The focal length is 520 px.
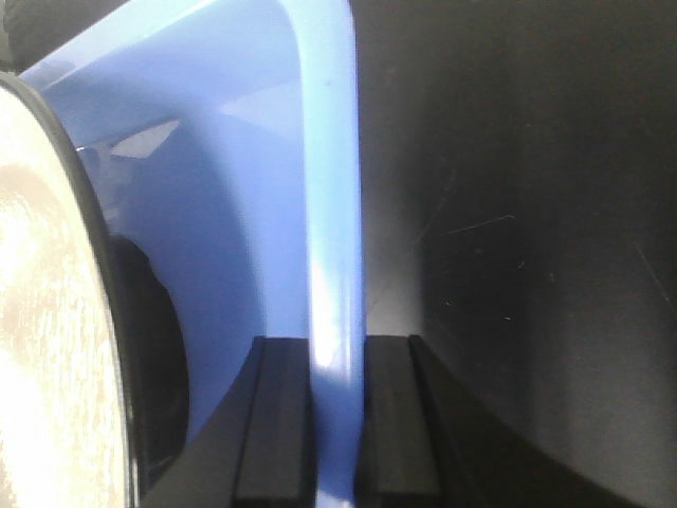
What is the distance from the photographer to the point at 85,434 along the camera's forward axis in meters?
0.166

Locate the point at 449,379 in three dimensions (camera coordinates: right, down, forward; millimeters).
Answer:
(19, 24, 89)

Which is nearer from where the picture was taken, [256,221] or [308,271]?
[308,271]

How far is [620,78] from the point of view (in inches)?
9.91

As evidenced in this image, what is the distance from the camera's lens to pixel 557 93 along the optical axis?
270mm

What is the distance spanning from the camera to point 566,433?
0.258 m

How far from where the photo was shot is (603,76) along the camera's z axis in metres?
0.257

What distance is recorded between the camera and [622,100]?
0.250 m

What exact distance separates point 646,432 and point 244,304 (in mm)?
190

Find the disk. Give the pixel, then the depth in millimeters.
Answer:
(48, 350), 184 millimeters

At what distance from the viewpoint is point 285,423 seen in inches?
3.11

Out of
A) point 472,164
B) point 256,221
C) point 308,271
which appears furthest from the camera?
point 472,164

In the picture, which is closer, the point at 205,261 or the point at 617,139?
the point at 205,261

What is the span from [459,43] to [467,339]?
17.0cm

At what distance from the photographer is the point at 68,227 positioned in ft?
0.535

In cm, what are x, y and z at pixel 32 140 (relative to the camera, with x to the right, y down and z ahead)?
(-8.7, -2.8, 15.0)

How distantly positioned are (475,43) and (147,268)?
21.7 centimetres

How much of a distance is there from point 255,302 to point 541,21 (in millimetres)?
212
